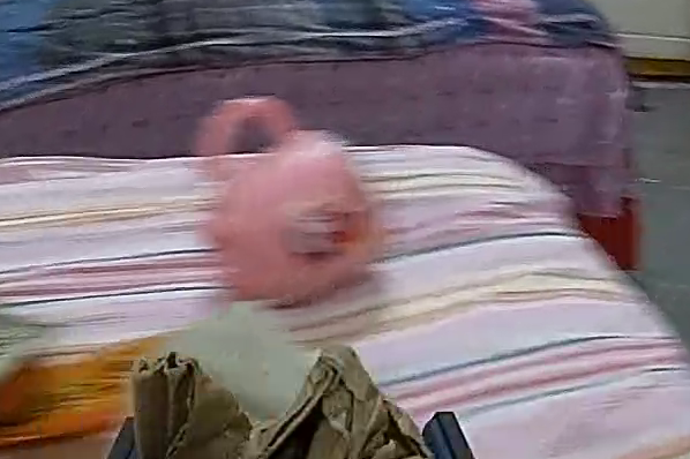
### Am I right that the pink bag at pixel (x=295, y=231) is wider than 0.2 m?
no

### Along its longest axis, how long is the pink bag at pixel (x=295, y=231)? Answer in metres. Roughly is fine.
0.10 m

